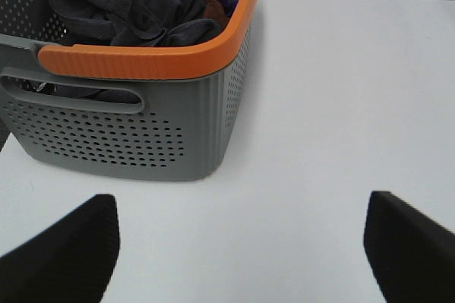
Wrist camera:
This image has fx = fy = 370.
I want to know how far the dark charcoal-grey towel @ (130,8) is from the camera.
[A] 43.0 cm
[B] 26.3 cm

A

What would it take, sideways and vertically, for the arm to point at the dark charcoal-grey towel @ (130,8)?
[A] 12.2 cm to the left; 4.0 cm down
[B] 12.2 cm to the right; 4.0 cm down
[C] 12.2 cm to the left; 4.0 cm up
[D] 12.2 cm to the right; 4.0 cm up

C

